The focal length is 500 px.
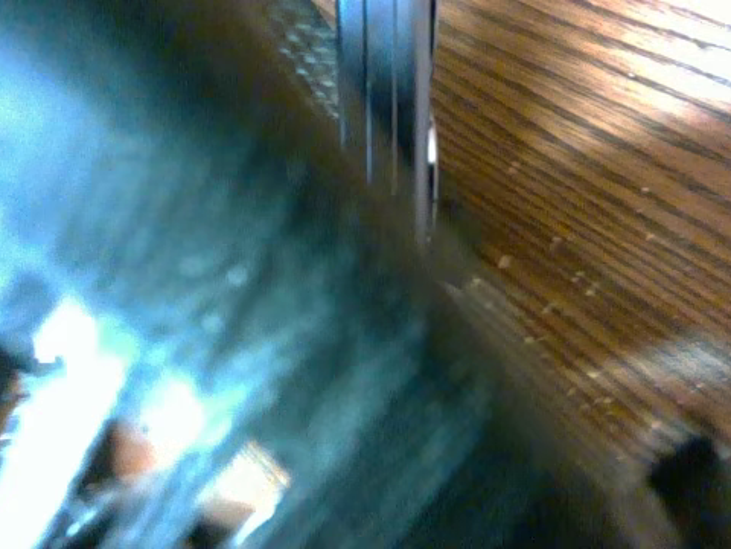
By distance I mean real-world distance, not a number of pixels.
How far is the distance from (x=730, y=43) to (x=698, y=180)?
0.025 meters

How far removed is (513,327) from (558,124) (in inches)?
1.94

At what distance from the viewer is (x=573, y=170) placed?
0.107m

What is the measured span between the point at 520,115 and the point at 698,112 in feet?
0.124

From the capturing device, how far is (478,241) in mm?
127

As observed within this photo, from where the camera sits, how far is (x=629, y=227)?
0.099 meters

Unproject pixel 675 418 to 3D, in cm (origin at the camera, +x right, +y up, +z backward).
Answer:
(6.4, -3.0, -9.6)

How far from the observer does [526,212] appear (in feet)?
0.380

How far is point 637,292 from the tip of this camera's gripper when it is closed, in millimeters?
59

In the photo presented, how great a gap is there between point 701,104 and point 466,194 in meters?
0.056

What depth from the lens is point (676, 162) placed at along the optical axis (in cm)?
9.2

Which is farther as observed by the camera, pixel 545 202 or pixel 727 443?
pixel 545 202

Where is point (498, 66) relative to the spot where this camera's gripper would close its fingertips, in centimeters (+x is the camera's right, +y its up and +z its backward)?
(2.5, 8.5, -2.3)

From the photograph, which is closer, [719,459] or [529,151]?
[719,459]

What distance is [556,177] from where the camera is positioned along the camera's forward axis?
110mm

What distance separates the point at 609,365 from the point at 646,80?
0.060 m

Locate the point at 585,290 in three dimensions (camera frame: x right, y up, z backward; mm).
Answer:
(49, -4, -107)

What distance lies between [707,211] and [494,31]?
64 mm

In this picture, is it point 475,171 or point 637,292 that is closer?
point 637,292

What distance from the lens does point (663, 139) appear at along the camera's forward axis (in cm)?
9.3

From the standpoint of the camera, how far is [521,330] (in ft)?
0.394

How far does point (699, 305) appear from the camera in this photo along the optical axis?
0.091 meters

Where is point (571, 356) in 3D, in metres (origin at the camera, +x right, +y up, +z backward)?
(0.048, -0.019, -0.111)
